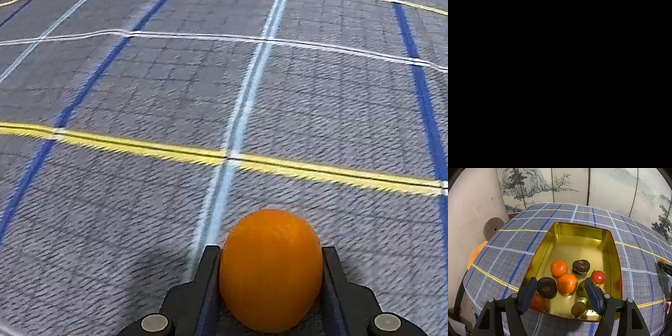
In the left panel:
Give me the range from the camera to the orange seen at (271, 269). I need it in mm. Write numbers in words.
ninety-six millimetres
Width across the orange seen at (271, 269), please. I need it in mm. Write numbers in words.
thirty-one millimetres
